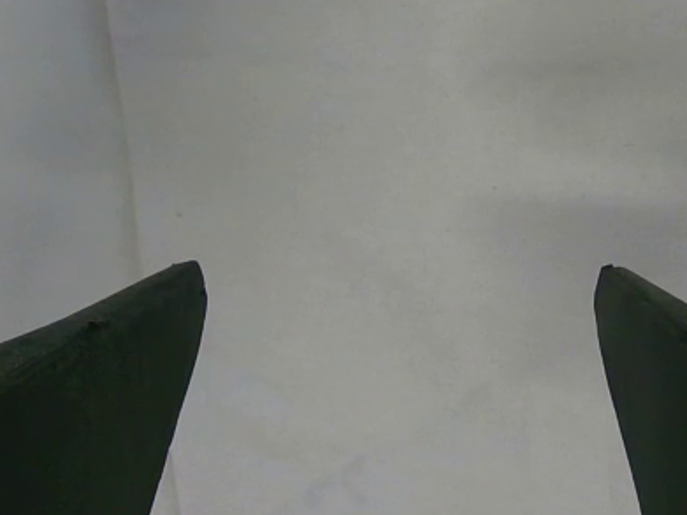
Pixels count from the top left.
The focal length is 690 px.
Along the camera's viewing axis, the surface at <403, 64> is 23 centimeters out.
From the viewpoint of this photo, the surface at <216, 510> is 35 centimeters away.
The camera depth at the surface at <429, 303> is 25 centimeters.
The distance between the lens and the surface at <141, 319> is 12 centimeters.
